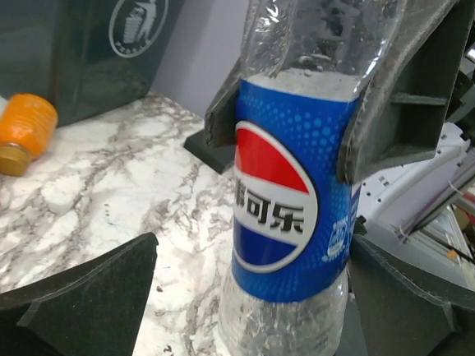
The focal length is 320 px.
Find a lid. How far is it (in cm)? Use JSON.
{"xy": [15, 159], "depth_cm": 41.5}
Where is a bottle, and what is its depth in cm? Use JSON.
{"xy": [29, 118], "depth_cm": 44.3}
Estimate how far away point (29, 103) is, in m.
0.45
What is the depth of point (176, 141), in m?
0.67
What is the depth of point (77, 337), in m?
0.09
